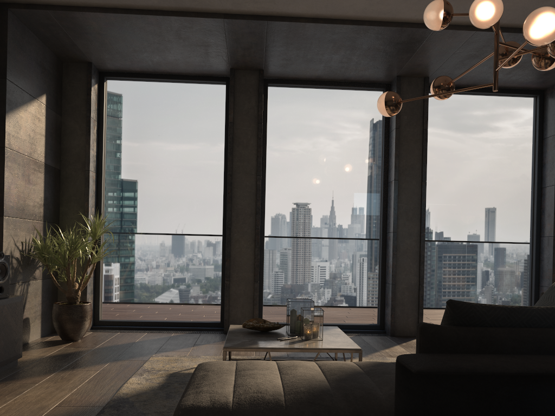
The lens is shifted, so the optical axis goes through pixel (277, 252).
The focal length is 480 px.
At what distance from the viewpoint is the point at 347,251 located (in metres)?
5.79

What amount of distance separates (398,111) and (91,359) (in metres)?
3.23

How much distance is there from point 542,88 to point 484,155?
1.06 meters

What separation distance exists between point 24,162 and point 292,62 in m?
2.91

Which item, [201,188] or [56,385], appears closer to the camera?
[56,385]

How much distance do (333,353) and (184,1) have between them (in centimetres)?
339

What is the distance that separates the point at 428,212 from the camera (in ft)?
19.2

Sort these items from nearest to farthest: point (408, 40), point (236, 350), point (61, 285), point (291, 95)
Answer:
1. point (236, 350)
2. point (408, 40)
3. point (61, 285)
4. point (291, 95)

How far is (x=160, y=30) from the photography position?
451 cm

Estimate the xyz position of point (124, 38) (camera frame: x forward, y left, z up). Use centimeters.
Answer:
(469, 149, 209)

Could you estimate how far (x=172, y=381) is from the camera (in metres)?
3.38

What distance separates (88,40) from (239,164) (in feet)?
6.39

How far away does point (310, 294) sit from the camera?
5.77 m

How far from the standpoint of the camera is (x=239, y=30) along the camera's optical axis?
4.47 meters

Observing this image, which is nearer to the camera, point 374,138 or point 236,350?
point 236,350

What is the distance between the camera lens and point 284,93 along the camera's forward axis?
226 inches

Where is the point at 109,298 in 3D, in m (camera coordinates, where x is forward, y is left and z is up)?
(5.65, 1.98, -0.55)

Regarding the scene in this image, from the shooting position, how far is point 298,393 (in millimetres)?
2014

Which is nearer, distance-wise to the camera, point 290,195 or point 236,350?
point 236,350

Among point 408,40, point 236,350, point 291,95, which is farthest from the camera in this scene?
point 291,95

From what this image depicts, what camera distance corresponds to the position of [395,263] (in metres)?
5.52

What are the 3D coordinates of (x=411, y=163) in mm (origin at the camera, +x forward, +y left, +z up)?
(5551, -1556, 1021)

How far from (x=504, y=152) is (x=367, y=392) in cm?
489
